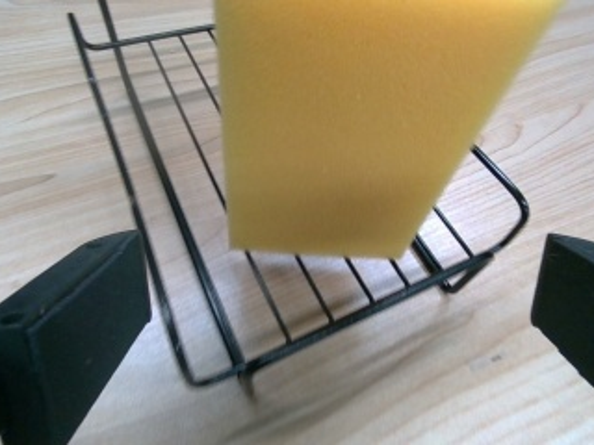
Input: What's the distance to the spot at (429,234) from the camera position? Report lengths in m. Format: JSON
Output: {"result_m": 0.216}
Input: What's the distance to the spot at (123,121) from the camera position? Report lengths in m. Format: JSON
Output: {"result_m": 0.236}
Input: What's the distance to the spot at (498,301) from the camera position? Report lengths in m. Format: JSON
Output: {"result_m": 0.199}
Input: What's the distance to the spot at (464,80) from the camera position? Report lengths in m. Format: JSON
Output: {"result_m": 0.092}
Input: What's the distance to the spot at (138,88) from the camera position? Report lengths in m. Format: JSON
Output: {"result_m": 0.253}
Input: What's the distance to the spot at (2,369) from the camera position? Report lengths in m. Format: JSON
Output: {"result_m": 0.057}
